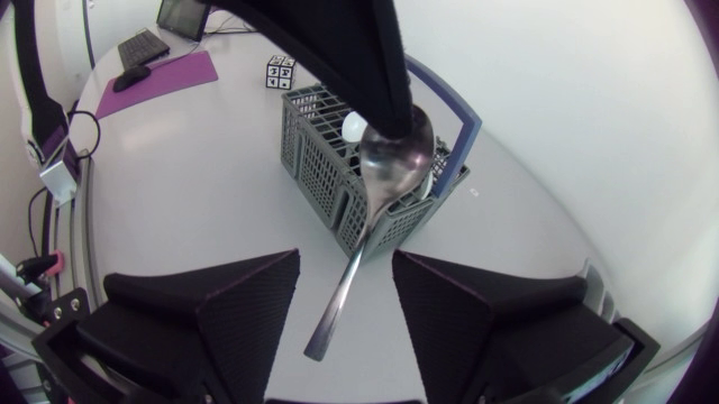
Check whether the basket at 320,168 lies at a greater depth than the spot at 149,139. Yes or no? no
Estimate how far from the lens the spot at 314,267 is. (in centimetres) 29.7
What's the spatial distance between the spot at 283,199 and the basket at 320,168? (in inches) 3.6
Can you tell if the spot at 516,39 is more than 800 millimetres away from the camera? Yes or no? no
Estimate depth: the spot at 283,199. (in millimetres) 352
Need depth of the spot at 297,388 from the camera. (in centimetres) 19.9
